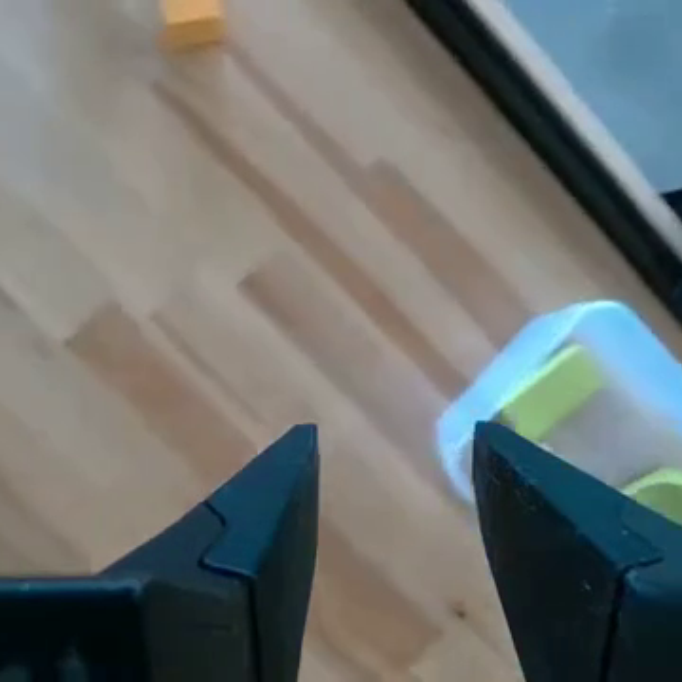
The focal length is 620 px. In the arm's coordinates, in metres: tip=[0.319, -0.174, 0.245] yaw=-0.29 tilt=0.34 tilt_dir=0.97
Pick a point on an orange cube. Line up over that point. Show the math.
Orange cube: pixel (196, 31)
Going straight down, the gripper lands at: (316, 358)
Offset right in the picture ≈ -0.064 m
Offset up in the picture ≈ 0.174 m
Picture right, in the arm's axes = (cos(yaw), sin(yaw)) = (cos(-0.29), sin(-0.29)) = (0.958, -0.286)
Picture up, in the arm's axes = (-sin(yaw), cos(yaw)) = (0.286, 0.958)
Move = offset right × picture right + offset up × picture up = -0.064 × (0.958, -0.286) + 0.174 × (0.286, 0.958) = (-0.012, 0.185) m
Goal = tip + move = (0.319, -0.174) + (-0.012, 0.185) = (0.307, 0.011) m
Length of the move = √((-0.012)² + 0.185²) = 0.185 m
Already lined up (within 0.02 m)? 0.185 ≥ 0.02, so no
